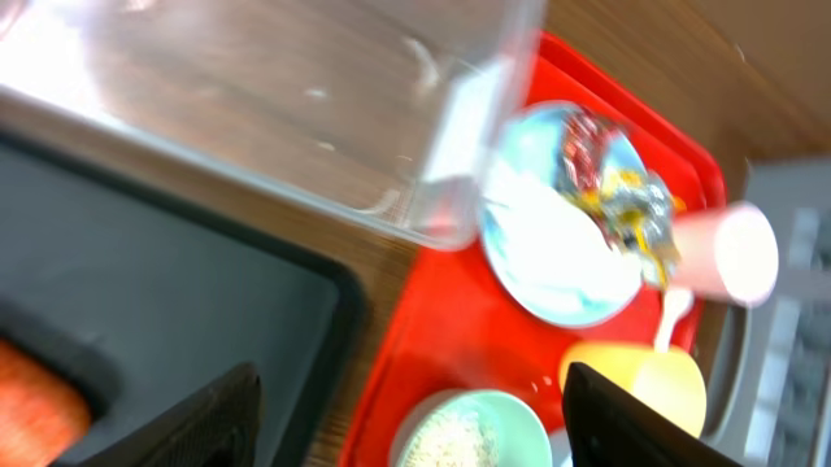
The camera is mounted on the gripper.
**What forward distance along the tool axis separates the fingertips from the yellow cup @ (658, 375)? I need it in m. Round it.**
0.15 meters ahead.

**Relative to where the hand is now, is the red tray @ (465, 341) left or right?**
right

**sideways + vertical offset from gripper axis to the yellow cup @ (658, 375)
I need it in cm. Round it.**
It's 17 centimeters to the right and 14 centimeters down.

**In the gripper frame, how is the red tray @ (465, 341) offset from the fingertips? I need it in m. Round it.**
In the end effector's own frame, reaching the red tray @ (465, 341) takes a move of 0.04 meters to the right, 0.15 meters down and 0.19 meters forward.

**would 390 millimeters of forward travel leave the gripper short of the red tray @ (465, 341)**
no

